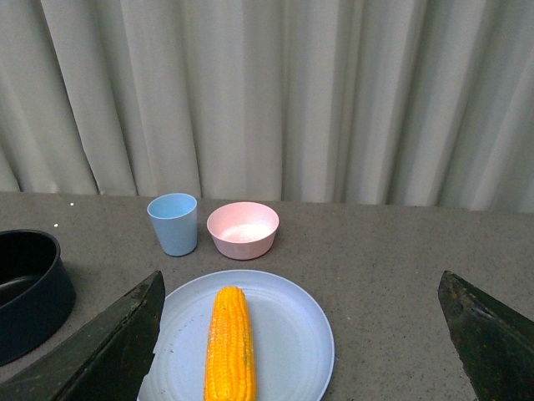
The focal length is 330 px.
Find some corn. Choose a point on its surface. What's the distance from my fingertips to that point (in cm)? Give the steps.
Where the fingertips would meet: at (293, 279), depth: about 10.0 cm
Corn: at (230, 369), depth: about 32.0 cm
Forward = object depth - fingertip depth = 32.0 - 10.0 = 22.0 cm
Right of the fingertips: about -4.3 cm
Down from the fingertips: about 13.7 cm
Distance = sqrt(forward^2 + right^2 + down^2) = sqrt(22.0^2 + (-4.3)^2 + 13.7^2) = 26.3 cm
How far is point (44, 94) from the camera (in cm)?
60.5
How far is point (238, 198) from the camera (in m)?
0.715
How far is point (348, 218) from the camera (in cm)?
64.8
